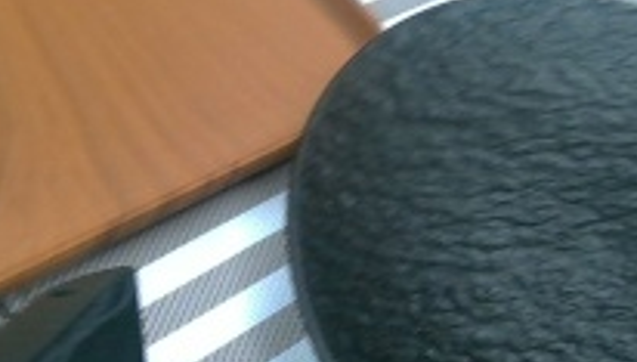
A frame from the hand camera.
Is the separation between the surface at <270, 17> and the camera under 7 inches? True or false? False.
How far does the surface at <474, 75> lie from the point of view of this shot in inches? 9
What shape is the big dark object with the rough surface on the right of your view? Round
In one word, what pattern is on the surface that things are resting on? Stripes
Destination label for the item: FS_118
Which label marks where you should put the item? The item should go to FS_118.
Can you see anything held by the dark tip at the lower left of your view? No, I can't see anything held by it.
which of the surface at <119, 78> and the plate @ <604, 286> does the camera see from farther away surface at <119, 78>
